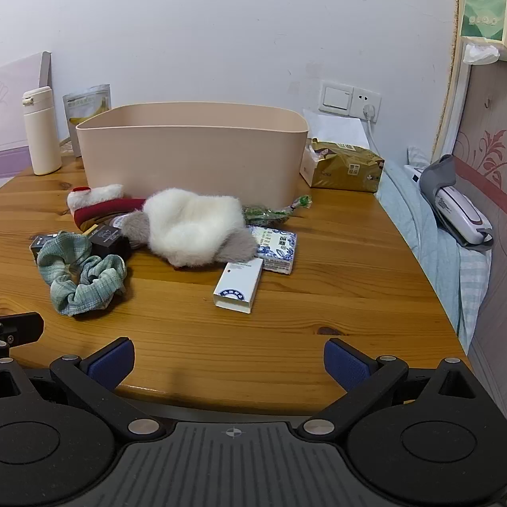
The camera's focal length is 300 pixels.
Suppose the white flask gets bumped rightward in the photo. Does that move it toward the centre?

yes

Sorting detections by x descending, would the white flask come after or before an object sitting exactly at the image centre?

after

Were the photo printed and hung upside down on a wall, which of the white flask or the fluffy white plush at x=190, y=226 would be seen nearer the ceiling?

the fluffy white plush

